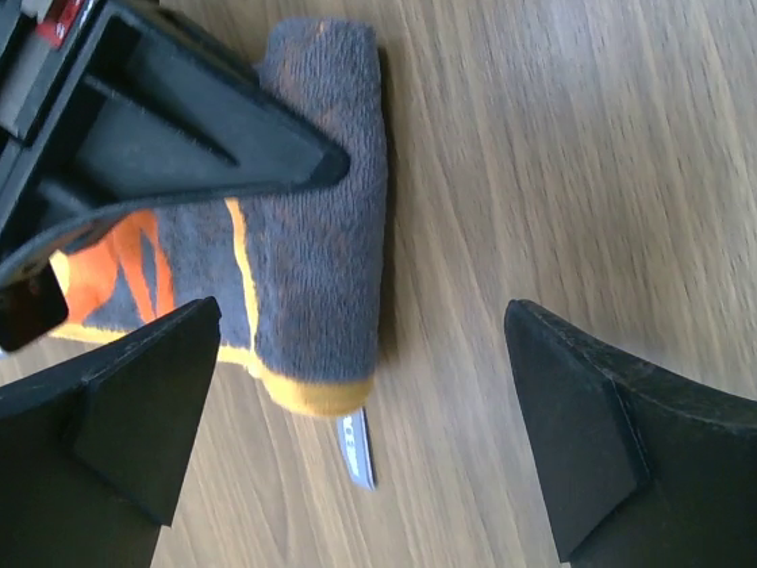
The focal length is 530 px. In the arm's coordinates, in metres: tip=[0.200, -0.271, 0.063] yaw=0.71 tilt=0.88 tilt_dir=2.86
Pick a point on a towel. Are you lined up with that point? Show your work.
Towel: at (289, 264)
Spot straight below the gripper: (439, 274)
Offset right in the picture ~ -0.037 m
Offset up in the picture ~ 0.007 m
Picture right, in the arm's axes = (cos(yaw), sin(yaw)) = (cos(0.71), sin(0.71)) = (0.758, 0.652)
Picture up, in the arm's axes = (-sin(yaw), cos(yaw)) = (-0.652, 0.758)
Move = offset right * picture right + offset up * picture up = -0.037 * (0.758, 0.652) + 0.007 * (-0.652, 0.758) = (-0.033, -0.019) m
New position = tip + move = (0.200, -0.271) + (-0.033, -0.019) = (0.167, -0.290) m
Distance to move = sqrt((-0.033)**2 + (-0.019)**2) = 0.038 m
Lined up (within 0.02 m)? 0.038 >= 0.02, so no
